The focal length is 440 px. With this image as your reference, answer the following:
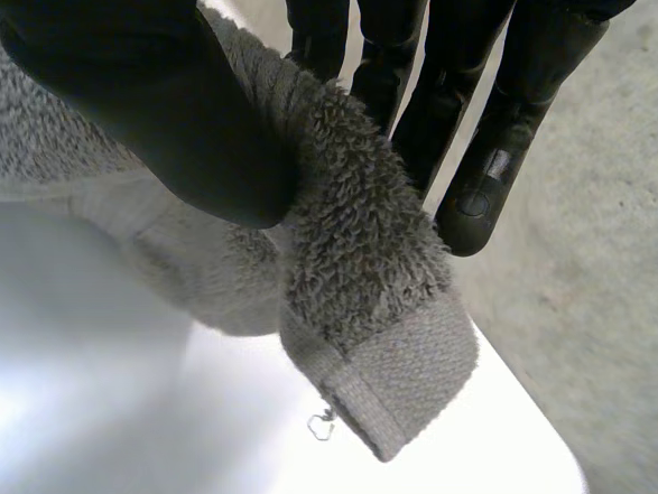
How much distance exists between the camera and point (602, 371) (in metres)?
0.614

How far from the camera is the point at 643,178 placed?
0.549m

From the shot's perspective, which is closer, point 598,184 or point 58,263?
point 58,263

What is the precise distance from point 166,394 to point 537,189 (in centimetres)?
54.5

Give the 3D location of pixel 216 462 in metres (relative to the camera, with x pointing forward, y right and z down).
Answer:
(0.286, -0.073, 0.140)

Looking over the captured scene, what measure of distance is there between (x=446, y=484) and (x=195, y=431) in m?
0.261

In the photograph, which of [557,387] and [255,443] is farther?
[557,387]

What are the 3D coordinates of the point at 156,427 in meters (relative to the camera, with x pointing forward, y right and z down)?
(0.274, -0.108, 0.113)

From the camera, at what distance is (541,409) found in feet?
2.185

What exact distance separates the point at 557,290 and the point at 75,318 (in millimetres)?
597

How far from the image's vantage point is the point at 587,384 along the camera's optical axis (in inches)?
24.66

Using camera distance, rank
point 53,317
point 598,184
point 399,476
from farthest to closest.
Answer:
point 598,184 → point 399,476 → point 53,317

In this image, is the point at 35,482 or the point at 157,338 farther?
the point at 157,338

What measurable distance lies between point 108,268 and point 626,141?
0.602 m

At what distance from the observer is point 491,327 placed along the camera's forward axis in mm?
685

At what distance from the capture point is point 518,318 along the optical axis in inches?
26.03

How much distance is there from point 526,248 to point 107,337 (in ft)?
1.830

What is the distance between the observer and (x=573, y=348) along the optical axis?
628 millimetres

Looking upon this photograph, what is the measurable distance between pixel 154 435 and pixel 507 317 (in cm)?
55.0

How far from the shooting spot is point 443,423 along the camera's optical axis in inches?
18.67

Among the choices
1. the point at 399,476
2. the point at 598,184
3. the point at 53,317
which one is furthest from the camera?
the point at 598,184

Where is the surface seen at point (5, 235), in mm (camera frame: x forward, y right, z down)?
(287, -214, -7)

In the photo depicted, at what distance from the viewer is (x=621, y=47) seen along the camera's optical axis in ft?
1.766
